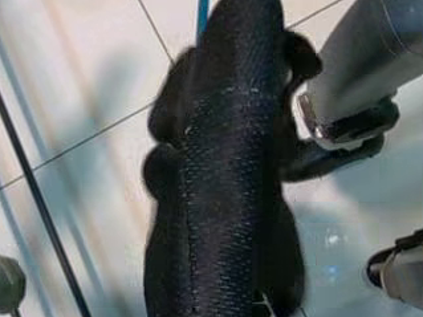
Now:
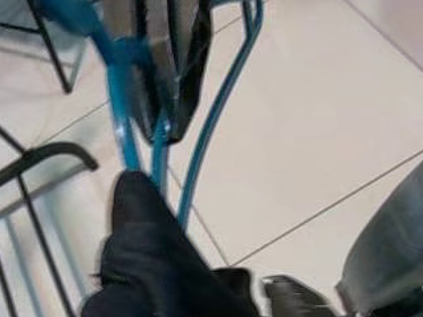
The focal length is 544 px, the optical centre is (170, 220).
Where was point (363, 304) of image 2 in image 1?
[326, 114]
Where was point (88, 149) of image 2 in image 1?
out of view
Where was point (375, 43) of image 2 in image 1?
out of view
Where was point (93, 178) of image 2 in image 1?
out of view
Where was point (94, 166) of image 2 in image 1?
out of view
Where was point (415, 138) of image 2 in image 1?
out of view
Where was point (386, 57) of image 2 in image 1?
out of view
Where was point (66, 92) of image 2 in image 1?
out of view
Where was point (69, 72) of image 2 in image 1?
out of view
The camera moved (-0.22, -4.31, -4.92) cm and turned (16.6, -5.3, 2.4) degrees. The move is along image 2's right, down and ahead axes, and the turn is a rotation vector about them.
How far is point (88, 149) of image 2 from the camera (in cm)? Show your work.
Match in image 1: out of view, so can't triangulate
Depth by eye ~ 123.2 cm
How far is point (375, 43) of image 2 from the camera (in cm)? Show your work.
Match in image 1: out of view, so can't triangulate
Depth by eye ~ 113.9 cm
